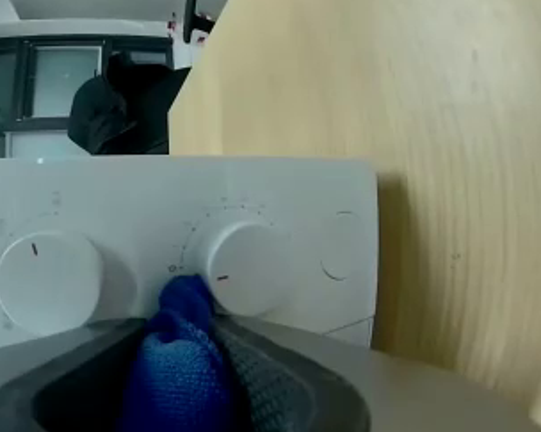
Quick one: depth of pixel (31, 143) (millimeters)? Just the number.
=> 1735
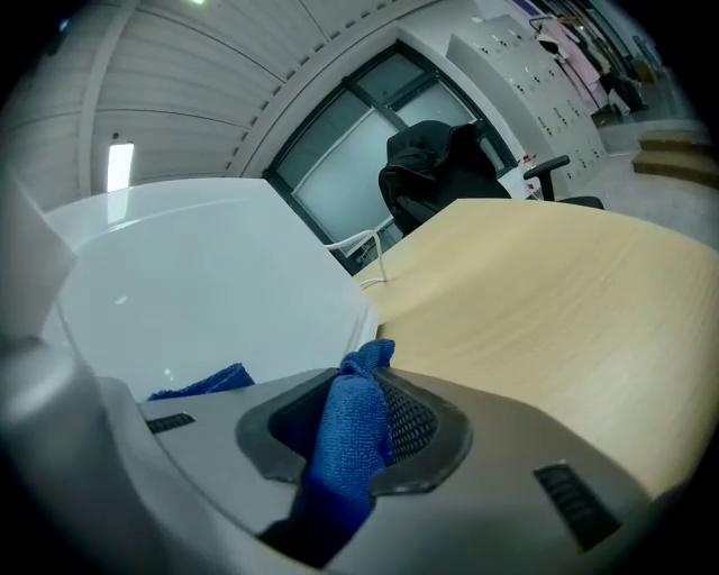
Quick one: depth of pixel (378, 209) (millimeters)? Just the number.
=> 2161
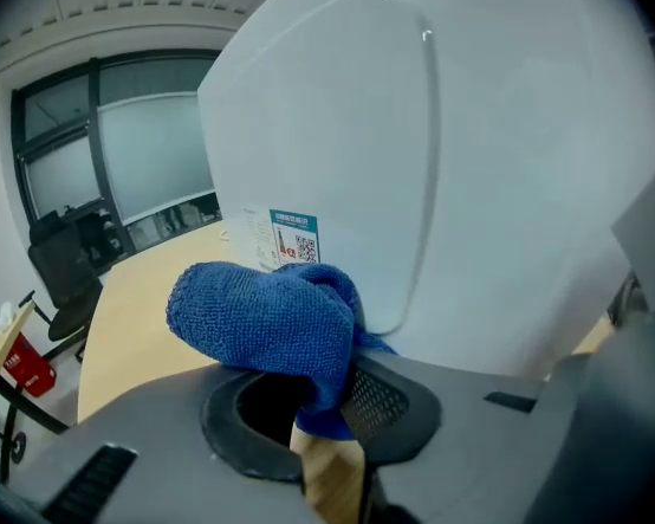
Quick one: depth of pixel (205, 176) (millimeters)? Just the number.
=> 1758
